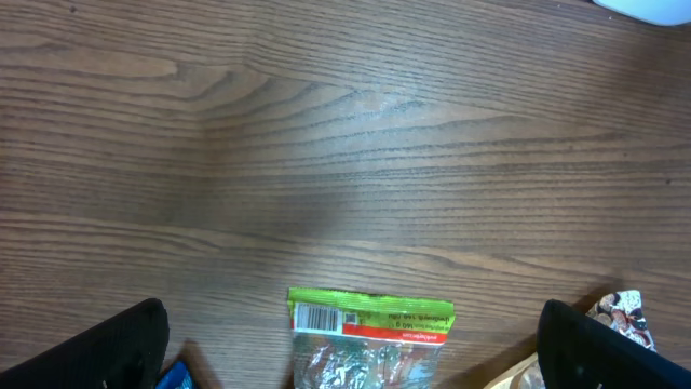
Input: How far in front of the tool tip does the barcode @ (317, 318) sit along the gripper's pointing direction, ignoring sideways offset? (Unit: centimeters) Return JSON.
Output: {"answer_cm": 13.4}
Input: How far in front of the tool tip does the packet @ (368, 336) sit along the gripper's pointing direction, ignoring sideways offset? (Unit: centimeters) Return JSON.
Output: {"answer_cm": 12.7}
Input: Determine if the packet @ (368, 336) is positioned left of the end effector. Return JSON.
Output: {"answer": false}
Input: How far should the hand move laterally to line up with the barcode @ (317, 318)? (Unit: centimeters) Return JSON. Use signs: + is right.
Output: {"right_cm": -2.2}
